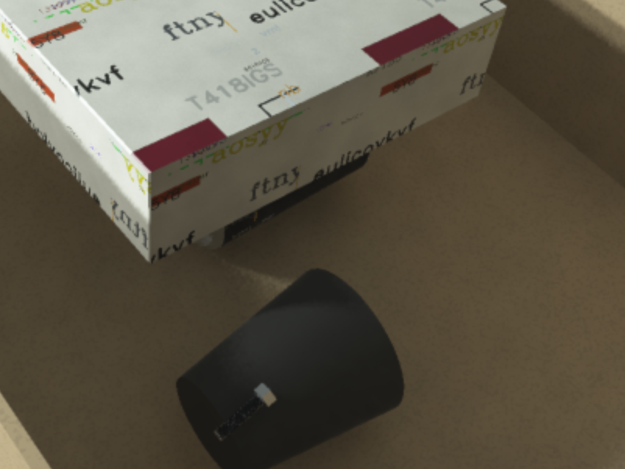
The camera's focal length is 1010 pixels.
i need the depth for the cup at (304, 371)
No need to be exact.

45 centimetres

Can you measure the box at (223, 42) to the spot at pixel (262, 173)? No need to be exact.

6 centimetres

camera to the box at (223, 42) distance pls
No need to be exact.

47 centimetres

